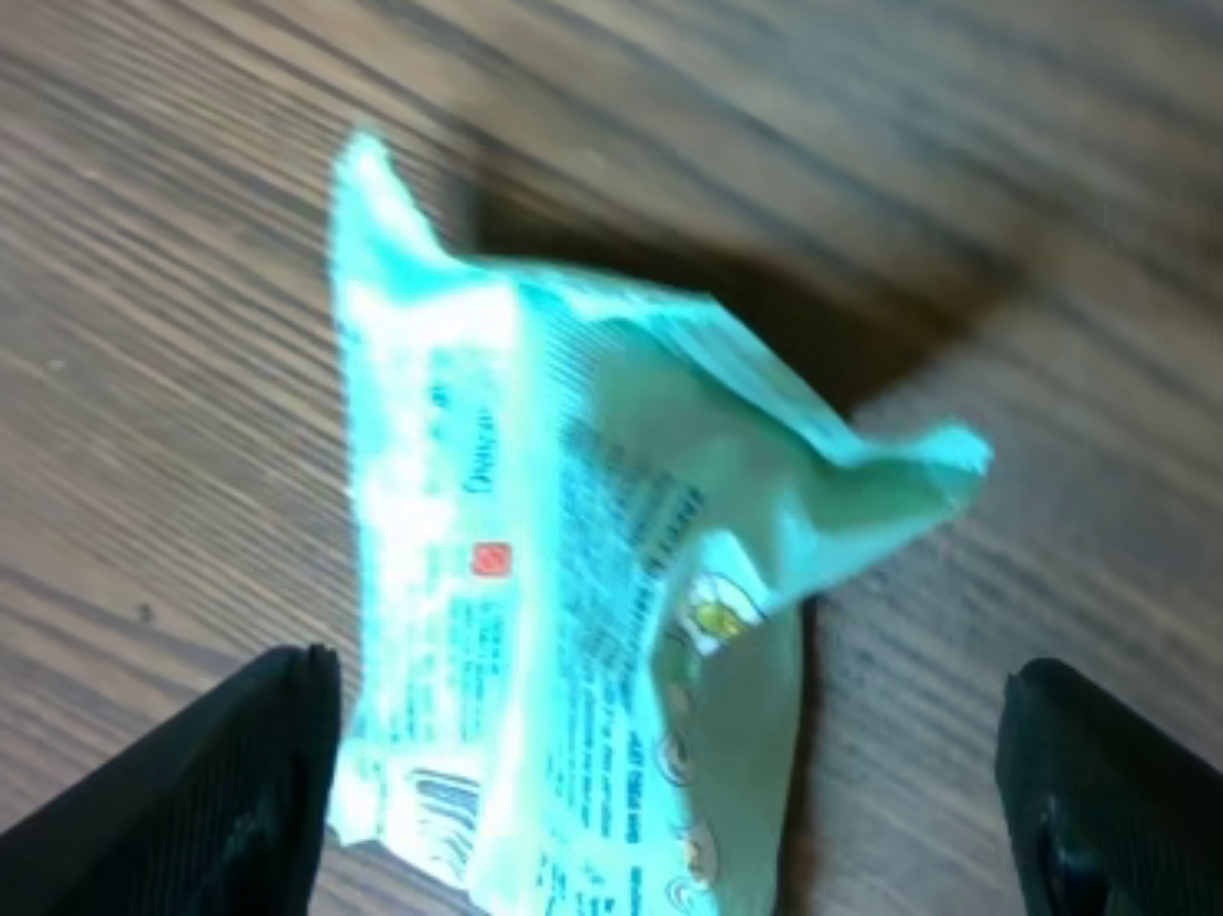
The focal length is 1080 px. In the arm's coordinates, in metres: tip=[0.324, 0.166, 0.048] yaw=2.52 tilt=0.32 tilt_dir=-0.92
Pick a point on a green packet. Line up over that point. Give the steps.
Green packet: at (623, 491)
Where the gripper would land: (720, 600)
Gap right in the picture ≈ -0.011 m
Gap up in the picture ≈ 0.009 m
Picture right, in the arm's axes = (cos(yaw), sin(yaw)) = (cos(2.52), sin(2.52)) = (-0.813, 0.582)
Picture up, in the arm's axes = (-sin(yaw), cos(yaw)) = (-0.582, -0.813)
Move = gap right × picture right + gap up × picture up = -0.011 × (-0.813, 0.582) + 0.009 × (-0.582, -0.813) = (0.004, -0.014) m
Target = tip + move = (0.324, 0.166) + (0.004, -0.014) = (0.328, 0.152) m
Distance to move = √(0.004² + (-0.014)²) = 0.015 m
Lined up to begin with (within 0.02 m)? 0.015 < 0.02, so yes
